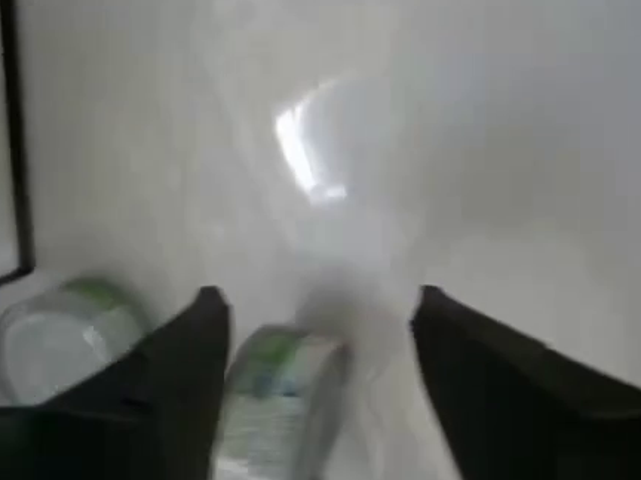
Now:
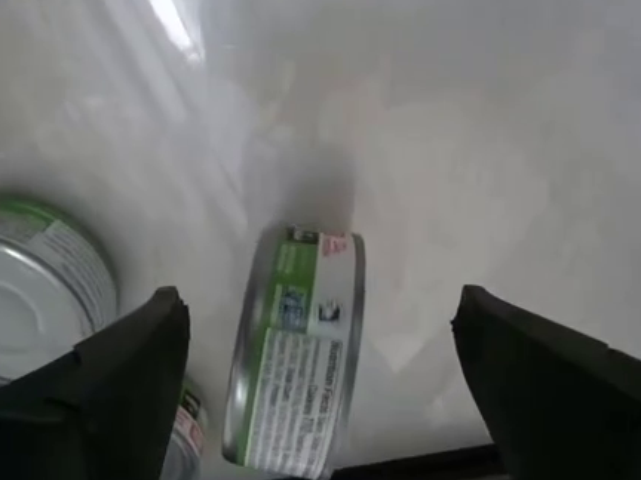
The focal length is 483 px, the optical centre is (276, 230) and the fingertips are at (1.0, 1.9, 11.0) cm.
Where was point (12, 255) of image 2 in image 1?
[81, 326]
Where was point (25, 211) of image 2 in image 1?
[101, 295]
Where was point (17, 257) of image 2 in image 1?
[84, 328]
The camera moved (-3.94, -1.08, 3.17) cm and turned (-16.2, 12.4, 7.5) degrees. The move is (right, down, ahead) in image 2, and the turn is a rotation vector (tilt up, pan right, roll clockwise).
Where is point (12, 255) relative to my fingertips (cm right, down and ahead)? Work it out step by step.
Match in image 1: (81, 326)
Lens distortion: small
Corrected for the turn = (81, 326) rotated by (16.2, -12.4, -7.5) degrees = (-41, 225)
Disparity in x = -41 − 12 = -53 px
Pixels from centre = -41 − 276 = -317 px
Depth = (focal length × move right − pixels from centre × move ahead) / disparity = (483 × (-3.94) − (-317) × 3.17) / (-53) = (-1903.02 − (-1004.89)) / (-53) = -898.13 / (-53) = 16.9 cm
Right of the camera = (x − centre x) × depth / focal length = (12 − 276) × 16.9 / 483 = -9.2 cm
Down from the camera = (y − centre y) × depth / focal length = (255 − 230) × 16.9 / 483 = 0.9 cm
Offset = (right, down, depth) − fingertips = (-9.2, 0.9, 16.9) − (1.0, 1.9, 11.0) = (-10.2, -1.0, 5.9) cm
Is that point where the fingertips would close? no
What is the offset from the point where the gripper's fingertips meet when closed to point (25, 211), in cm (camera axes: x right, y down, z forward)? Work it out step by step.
Match in image 1: (101, 295)
Lens distortion: small
Corrected for the turn = (101, 295) rotated by (16.2, -12.4, -7.5) degrees = (-26, 189)
Disparity in x = -26 − 25 = -51 px
Pixels from centre = -26 − 276 = -302 px
Depth = (focal length × move right − pixels from centre × move ahead) / disparity = (483 × (-3.94) − (-302) × 3.17) / (-51) = (-1903.02 − (-957.34)) / (-51) = -945.68 / (-51) = 18.5 cm
Right of the camera = (x − centre x) × depth / focal length = (25 − 276) × 18.5 / 483 = -9.6 cm
Down from the camera = (y − centre y) × depth / focal length = (211 − 230) × 18.5 / 483 = -0.7 cm
Offset = (right, down, depth) − fingertips = (-9.6, -0.7, 18.5) − (1.0, 1.9, 11.0) = (-10.6, -2.6, 7.5) cm
Is that point where the fingertips would close? no
